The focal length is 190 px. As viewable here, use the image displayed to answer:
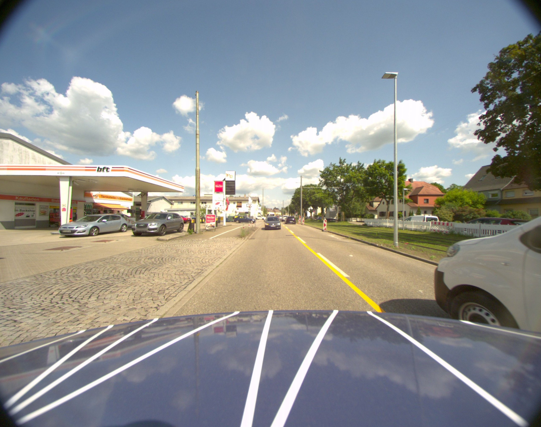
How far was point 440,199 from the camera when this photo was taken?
3240cm

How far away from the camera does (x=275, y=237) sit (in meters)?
15.2

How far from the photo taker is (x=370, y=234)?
18.0 m

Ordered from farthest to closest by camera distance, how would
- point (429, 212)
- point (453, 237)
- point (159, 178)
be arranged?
point (429, 212) → point (159, 178) → point (453, 237)

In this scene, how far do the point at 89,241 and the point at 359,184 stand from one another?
153 ft

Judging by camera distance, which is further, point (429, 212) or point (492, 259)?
point (429, 212)

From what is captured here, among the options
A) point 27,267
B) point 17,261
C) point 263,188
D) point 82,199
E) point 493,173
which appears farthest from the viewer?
point 263,188

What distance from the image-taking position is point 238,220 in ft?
121

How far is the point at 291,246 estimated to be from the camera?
10.5m

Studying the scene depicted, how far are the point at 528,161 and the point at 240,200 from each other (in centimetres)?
6562

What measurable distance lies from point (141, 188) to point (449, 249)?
81.8ft

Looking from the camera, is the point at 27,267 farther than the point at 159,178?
No

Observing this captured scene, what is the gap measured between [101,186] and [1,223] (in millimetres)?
7337

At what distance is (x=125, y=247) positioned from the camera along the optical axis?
9.59 meters

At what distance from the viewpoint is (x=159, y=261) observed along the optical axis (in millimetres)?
6793

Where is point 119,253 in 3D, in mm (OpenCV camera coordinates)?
(-6568, 1719, 8342)

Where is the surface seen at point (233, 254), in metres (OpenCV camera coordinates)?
(-1.66, 1.85, 8.62)

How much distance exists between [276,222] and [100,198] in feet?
77.1

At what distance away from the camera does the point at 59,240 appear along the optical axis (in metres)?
11.7

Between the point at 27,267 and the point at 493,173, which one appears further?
the point at 493,173

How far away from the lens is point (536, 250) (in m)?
9.93

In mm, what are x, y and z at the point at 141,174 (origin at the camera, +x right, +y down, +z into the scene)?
(-10485, -3200, 15649)

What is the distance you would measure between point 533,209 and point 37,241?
160 feet
